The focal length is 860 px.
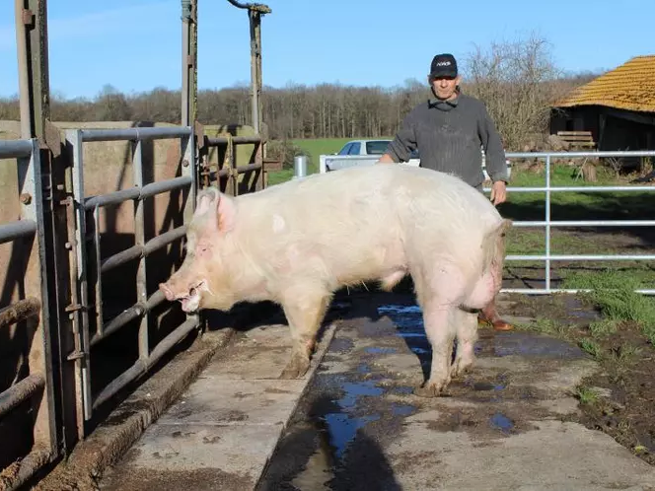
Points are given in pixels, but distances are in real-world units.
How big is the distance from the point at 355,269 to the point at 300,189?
633 millimetres

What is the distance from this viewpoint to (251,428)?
4493mm

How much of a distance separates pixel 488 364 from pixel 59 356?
306cm

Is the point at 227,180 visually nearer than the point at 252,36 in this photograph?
Yes

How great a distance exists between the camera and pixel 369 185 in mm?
5300

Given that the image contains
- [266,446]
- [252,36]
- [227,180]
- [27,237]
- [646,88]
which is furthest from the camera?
[646,88]

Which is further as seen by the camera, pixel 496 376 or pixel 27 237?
pixel 496 376

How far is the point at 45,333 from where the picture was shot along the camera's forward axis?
145 inches

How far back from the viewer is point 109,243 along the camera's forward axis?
6.46 meters

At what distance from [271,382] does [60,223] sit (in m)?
1.96

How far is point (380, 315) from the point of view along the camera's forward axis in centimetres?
766

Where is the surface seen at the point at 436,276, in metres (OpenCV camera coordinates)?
(0.63, 0.18, 4.98)

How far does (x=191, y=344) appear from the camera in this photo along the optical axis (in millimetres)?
6253

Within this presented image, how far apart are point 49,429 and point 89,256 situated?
1.01 meters

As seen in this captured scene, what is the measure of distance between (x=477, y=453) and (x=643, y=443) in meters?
0.87

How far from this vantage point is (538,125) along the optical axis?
34663mm

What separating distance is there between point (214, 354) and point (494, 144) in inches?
102

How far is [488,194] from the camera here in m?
10.8

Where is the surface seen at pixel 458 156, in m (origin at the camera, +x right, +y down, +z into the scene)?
(0.98, -0.67, 6.43)

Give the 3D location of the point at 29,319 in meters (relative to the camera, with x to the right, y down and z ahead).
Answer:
(-1.26, 0.32, 3.64)

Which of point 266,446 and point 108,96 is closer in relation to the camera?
point 266,446

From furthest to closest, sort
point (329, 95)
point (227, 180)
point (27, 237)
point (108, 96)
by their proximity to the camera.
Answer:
point (329, 95)
point (108, 96)
point (227, 180)
point (27, 237)

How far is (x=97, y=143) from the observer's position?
6.35 meters
